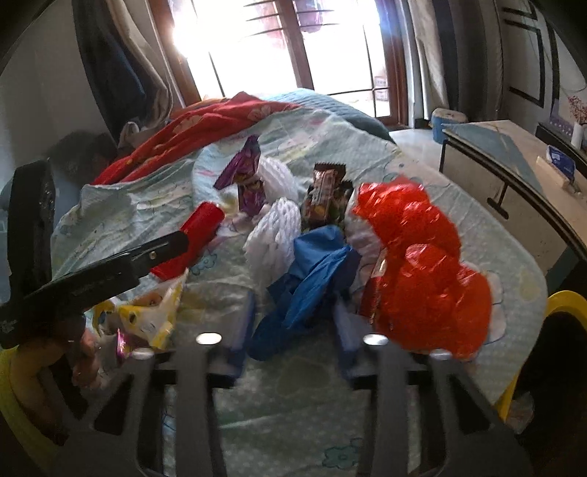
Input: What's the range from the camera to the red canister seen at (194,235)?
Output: Maybe 201 mm.
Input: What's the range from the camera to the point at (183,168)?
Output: Maybe 360 mm.
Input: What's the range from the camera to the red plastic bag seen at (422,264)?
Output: Maybe 95 mm.
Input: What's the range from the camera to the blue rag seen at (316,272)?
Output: Maybe 112 mm.
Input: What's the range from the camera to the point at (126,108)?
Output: Maybe 800 mm.
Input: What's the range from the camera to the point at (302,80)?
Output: Maybe 1315 mm.
